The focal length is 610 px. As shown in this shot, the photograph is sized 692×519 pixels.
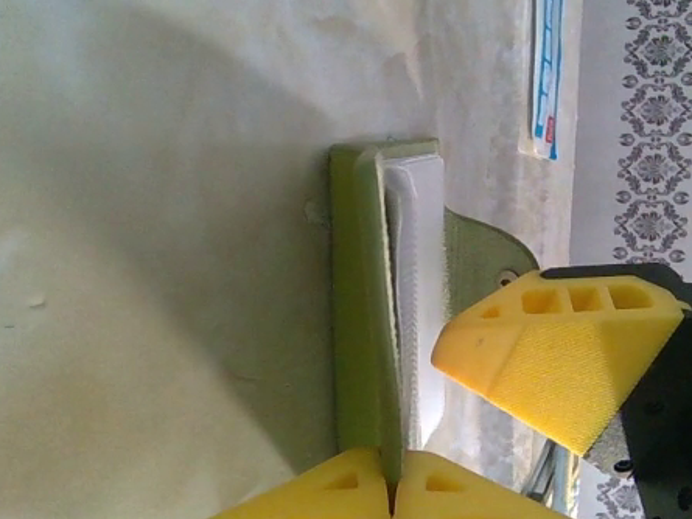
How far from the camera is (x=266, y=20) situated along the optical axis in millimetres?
126

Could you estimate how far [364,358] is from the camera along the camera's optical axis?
150mm

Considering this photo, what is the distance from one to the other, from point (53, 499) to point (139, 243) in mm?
39

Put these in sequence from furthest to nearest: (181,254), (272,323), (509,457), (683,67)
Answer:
(683,67) → (509,457) → (272,323) → (181,254)

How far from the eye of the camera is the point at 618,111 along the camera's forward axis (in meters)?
0.622

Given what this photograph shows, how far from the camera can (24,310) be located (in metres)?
0.083

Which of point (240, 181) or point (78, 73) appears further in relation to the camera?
point (240, 181)

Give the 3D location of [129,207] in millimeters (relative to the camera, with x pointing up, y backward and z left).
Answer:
(8, -97, 34)

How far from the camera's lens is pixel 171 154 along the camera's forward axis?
4.12 inches

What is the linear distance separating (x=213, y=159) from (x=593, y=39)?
62.5 cm

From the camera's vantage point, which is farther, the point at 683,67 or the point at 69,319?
the point at 683,67

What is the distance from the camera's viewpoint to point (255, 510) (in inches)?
2.88

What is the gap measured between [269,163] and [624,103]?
1.951ft

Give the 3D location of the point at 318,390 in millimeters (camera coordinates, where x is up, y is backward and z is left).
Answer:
(-33, -154, 7)

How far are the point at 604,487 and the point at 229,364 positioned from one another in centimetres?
65.4

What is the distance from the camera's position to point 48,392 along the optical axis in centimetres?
8.7

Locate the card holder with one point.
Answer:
(363, 305)

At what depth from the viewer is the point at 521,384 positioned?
0.548 feet
